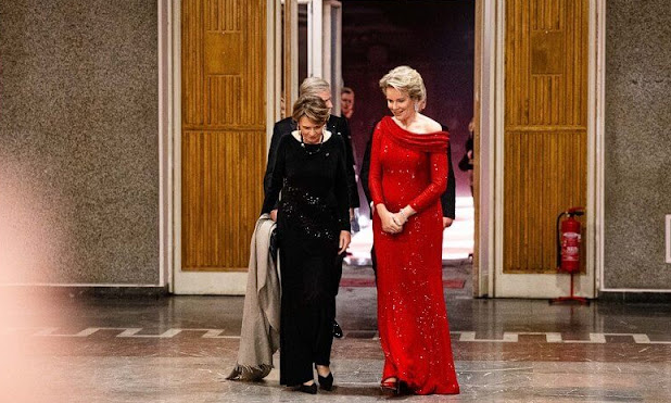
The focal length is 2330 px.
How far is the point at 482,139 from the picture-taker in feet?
53.7

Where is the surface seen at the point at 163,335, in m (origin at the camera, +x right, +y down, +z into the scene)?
(-1.00, 0.78, 13.58)

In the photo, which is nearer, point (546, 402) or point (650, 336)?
point (546, 402)

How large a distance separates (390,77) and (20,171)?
710 cm

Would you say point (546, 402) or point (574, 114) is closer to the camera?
point (546, 402)

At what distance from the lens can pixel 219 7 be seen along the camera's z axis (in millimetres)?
16577

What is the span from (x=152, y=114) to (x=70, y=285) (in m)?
1.39

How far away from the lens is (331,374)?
1082 cm

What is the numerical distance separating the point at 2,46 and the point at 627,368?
674cm

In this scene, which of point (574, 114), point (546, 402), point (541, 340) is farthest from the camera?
point (574, 114)

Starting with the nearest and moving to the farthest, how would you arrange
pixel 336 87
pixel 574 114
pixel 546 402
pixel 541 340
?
pixel 546 402
pixel 541 340
pixel 574 114
pixel 336 87

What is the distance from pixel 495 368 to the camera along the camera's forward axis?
11542 mm

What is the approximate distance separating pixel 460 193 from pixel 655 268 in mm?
14600

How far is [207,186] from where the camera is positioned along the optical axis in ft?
55.0

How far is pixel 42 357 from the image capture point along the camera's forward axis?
1215cm

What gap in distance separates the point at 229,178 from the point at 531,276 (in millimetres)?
2273

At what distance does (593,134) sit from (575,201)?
0.49 m

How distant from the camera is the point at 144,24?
16.6m

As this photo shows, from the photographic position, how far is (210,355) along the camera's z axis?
12.3 meters

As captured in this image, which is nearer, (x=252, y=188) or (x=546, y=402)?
(x=546, y=402)

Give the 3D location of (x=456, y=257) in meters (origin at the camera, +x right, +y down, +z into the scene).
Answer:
(1.16, 0.54, 22.21)

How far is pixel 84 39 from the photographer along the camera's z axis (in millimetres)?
16634

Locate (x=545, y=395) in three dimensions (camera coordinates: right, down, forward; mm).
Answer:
(927, 858, 10270)
